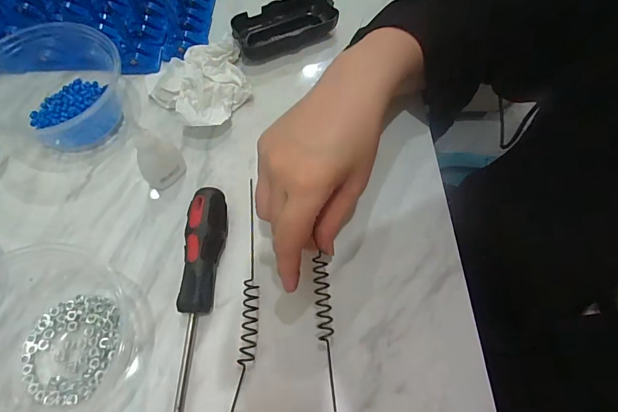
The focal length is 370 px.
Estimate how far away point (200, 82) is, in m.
0.34
